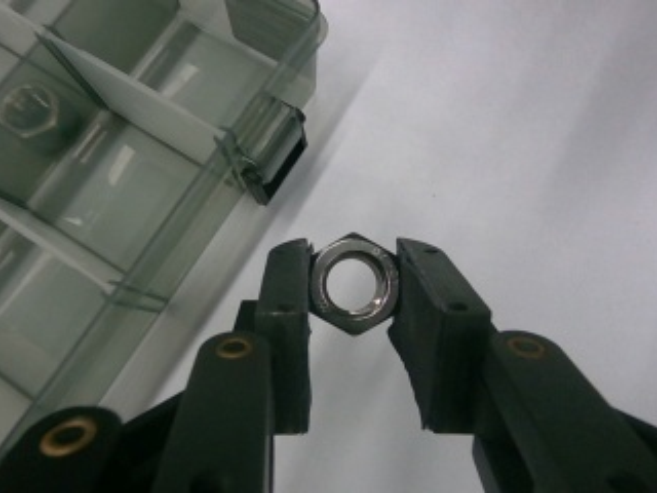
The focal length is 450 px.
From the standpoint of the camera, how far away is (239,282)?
14.9 centimetres

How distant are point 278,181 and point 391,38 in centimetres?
7.5

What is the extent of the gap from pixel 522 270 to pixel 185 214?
0.111 metres

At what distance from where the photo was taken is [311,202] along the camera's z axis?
15.6 cm

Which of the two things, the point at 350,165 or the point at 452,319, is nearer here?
the point at 452,319

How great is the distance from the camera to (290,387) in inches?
2.67

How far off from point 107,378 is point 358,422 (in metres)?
0.078

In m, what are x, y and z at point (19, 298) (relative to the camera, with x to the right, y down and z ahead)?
(-0.104, 0.018, 0.146)

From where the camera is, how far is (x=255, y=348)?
0.060 m

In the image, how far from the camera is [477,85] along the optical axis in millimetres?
167

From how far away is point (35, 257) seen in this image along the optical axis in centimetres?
14.9

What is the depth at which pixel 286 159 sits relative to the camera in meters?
0.143

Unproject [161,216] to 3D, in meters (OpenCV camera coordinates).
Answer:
(-0.058, -0.010, 0.153)

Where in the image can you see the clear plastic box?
(87,194)

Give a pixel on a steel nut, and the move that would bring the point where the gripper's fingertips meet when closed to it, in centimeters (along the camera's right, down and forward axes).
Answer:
[354, 284], offset (0.1, 0.6, 3.6)

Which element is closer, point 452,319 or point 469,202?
point 452,319

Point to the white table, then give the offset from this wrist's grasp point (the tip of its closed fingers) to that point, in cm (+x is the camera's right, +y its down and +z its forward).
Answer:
[580,132], offset (8.4, -4.8, 5.1)

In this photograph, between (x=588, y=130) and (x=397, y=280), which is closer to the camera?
(x=397, y=280)

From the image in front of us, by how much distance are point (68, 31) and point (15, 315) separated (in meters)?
0.093

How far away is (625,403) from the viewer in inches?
5.68
